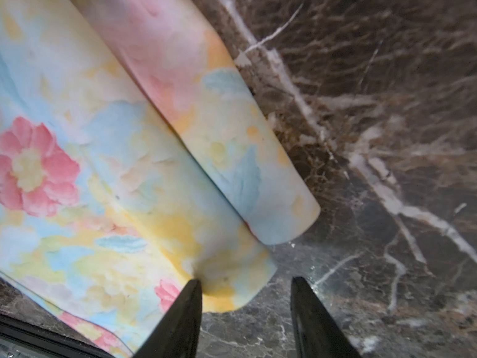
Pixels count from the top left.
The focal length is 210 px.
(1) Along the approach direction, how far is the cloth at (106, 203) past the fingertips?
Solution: 17 mm.
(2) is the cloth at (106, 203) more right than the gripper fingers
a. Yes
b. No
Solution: b
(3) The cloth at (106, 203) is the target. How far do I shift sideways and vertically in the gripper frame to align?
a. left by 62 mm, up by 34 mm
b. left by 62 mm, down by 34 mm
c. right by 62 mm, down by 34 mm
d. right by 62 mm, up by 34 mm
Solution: a
